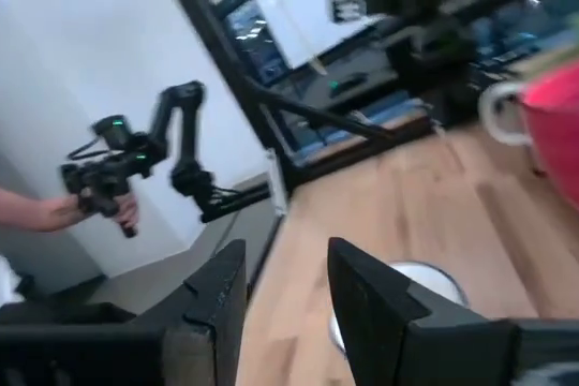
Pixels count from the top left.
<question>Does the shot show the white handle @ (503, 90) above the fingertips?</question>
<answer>Yes.</answer>
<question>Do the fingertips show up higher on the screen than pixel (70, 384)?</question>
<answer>Yes.</answer>
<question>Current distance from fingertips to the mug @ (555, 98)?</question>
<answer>Distance is 28.8 centimetres.</answer>
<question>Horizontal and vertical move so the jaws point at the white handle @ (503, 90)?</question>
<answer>24.0 centimetres right and 3.1 centimetres up.</answer>
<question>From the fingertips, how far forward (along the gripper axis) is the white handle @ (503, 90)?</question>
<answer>27.0 centimetres more.</answer>
